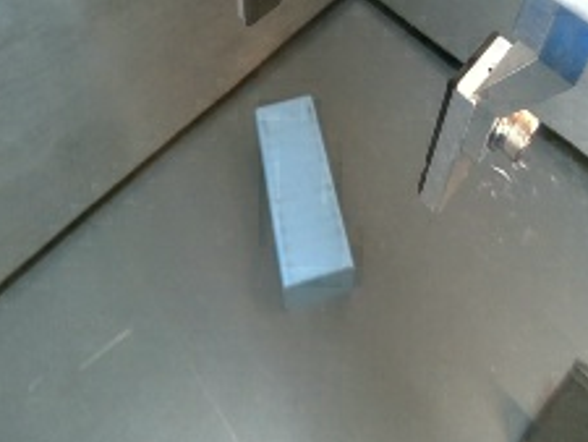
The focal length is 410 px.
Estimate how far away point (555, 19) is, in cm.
9.2
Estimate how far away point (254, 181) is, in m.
0.282
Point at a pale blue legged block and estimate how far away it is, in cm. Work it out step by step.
Position in the image: (314, 257)
Opposite edges: (270, 208), (333, 193)
Apparent size = sqrt((333 - 270)^2 + (208 - 193)^2) = 65 px
Actual size: about 3.8 cm
Distance = focal length * actual size / apparent size = 410 * 3.8 / 65 = 24.0 cm
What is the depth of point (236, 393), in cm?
22.0
